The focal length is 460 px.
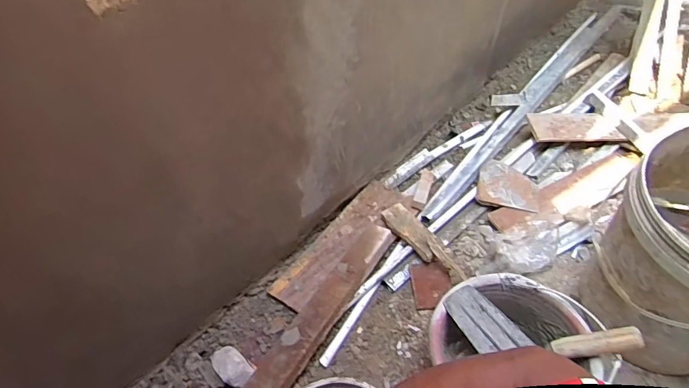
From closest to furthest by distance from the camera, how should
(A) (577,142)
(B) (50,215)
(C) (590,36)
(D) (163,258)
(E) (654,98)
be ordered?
(B) (50,215) < (D) (163,258) < (A) (577,142) < (E) (654,98) < (C) (590,36)

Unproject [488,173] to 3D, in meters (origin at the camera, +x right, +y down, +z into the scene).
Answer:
(0.332, -0.047, 1.057)

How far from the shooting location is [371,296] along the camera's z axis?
91.5cm

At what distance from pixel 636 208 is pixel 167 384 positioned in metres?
0.795

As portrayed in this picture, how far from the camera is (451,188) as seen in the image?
1.048 m

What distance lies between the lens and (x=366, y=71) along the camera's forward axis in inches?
32.52

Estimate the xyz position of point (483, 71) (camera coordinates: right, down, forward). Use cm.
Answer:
(39.0, -34.4, 128.8)

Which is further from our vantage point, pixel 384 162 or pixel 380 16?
pixel 384 162

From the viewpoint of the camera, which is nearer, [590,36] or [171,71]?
[171,71]

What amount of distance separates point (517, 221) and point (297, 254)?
1.594ft

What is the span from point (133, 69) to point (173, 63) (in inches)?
1.94

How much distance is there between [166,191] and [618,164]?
3.426 feet

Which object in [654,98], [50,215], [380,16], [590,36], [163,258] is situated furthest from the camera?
[590,36]

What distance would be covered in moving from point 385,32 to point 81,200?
0.555 metres

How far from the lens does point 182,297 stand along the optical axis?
2.485 feet

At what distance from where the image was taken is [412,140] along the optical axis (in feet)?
3.732

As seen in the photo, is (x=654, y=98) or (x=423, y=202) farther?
(x=654, y=98)

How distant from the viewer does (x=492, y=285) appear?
0.773 meters

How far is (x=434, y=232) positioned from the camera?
97.9 cm

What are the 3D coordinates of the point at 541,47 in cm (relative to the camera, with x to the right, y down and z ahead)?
(62.8, -46.9, 146.4)

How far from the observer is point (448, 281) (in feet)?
3.015

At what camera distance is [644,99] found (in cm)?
130.4
